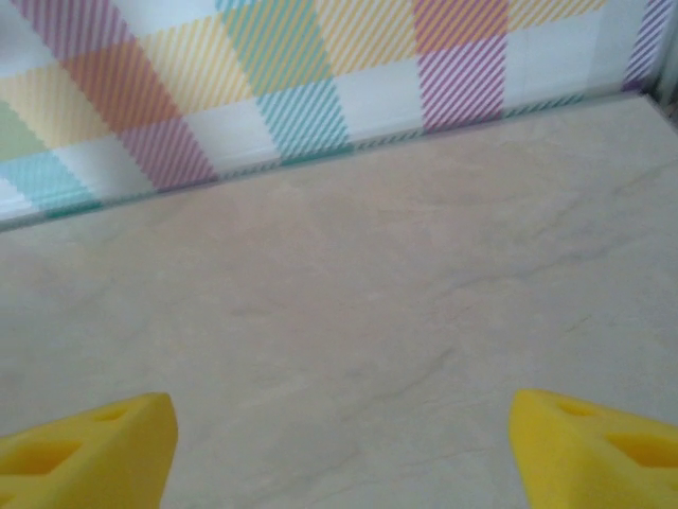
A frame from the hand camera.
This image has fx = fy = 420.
Prompt: From the camera, how far is the spot at column 270, row 279?
(A) 39.5 cm
(B) 74.1 cm
Response: A

Prompt: How far back from the lens is the spot at column 164, row 446?
(A) 4.7 cm
(B) 16.9 cm
(C) 8.9 cm
(D) 2.5 cm
Response: C

Prompt: Estimate the distance that separates the spot at column 270, row 279 and the spot at column 193, row 146.
(A) 14.6 cm
(B) 10.1 cm
(C) 21.2 cm
(D) 30.8 cm
Response: C

Prompt: Is the camera closer to the spot at column 358, row 455 than to the spot at column 465, row 189?
(A) No
(B) Yes
Response: B

